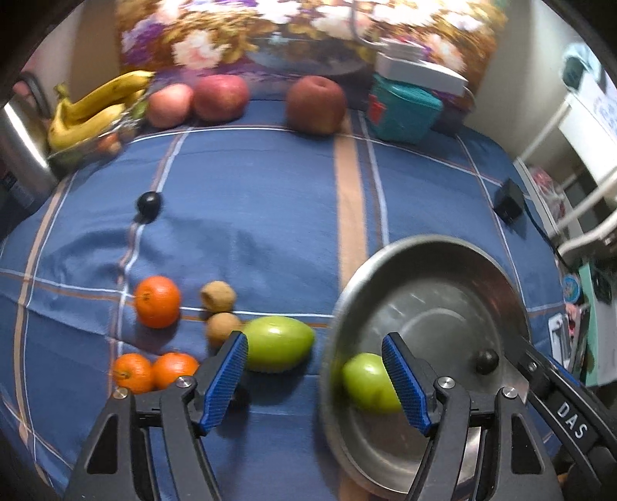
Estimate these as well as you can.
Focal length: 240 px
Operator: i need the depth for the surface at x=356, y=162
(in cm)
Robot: 24.6 centimetres
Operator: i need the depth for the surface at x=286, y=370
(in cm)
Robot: 15.1 centimetres
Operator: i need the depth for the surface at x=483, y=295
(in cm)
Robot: 20.3 centimetres
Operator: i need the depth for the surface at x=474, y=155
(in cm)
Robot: 31.6 centimetres
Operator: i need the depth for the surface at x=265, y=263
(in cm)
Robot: 19.0 centimetres
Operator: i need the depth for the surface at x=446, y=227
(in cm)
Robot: 23.1 centimetres
